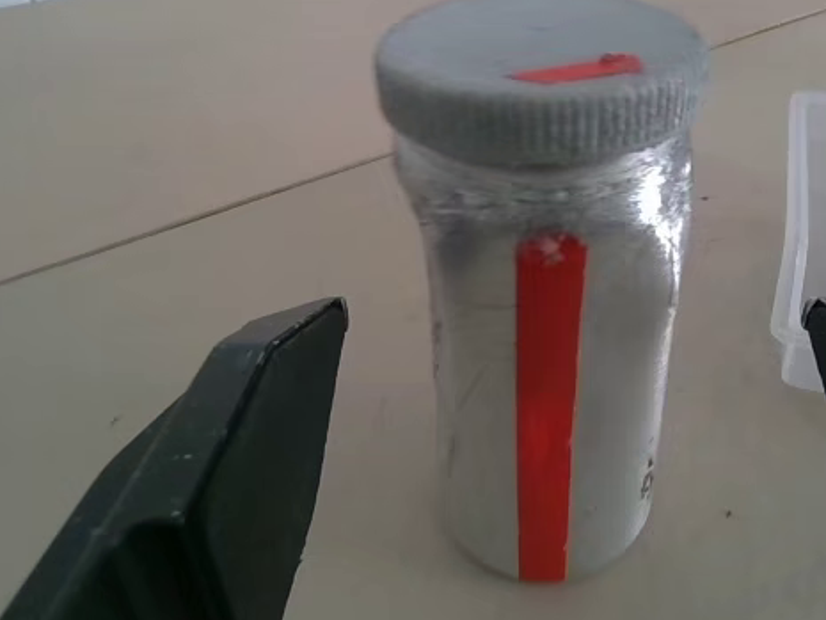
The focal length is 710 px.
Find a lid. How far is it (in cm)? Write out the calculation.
Location: (517, 75)
Edges: (377, 77), (704, 77)
Span in the image = 704 - 377 = 327 px
Real span ≈ 4.4 cm
Depth = focal length × real span / span in the image = 710 × 4.4 / 327 = 9.6 cm
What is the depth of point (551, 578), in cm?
14.6
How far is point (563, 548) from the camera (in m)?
0.140
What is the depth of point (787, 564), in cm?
15.1
